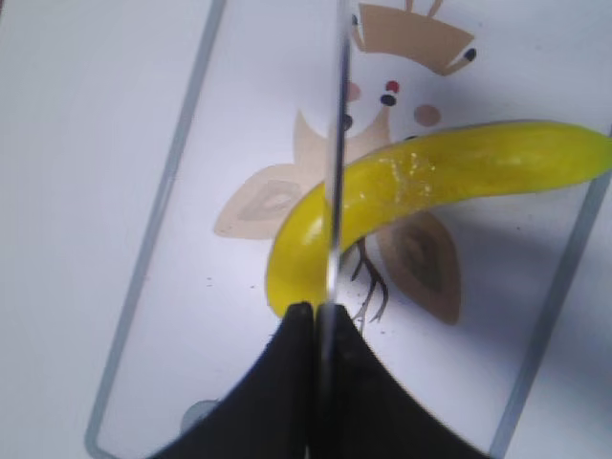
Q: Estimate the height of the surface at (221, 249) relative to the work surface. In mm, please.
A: 0 mm
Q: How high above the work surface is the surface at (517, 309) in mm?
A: 0 mm
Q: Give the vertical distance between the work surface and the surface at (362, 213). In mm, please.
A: 34 mm
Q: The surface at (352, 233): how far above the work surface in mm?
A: 32 mm
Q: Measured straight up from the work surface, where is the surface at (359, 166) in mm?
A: 23 mm
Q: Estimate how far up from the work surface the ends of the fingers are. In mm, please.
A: 144 mm
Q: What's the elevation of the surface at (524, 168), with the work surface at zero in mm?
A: 32 mm
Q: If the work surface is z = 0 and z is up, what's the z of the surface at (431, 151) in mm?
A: 25 mm
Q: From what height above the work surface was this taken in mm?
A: 258 mm
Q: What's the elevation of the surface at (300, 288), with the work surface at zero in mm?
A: 35 mm
